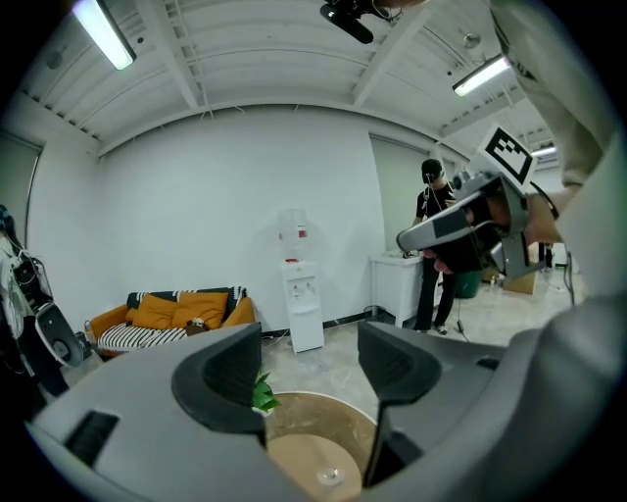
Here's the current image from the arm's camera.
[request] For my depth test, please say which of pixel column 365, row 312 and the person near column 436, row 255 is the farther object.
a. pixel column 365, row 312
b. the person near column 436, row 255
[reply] a
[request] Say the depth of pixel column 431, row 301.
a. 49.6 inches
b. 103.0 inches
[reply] a
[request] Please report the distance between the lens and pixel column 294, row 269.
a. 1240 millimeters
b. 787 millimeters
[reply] a
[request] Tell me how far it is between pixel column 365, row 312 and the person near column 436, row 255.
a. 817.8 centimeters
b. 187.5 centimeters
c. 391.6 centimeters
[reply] b
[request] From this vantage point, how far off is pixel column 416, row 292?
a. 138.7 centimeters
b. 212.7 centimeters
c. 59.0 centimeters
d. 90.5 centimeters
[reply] a
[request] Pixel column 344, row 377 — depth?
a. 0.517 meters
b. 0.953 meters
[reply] b
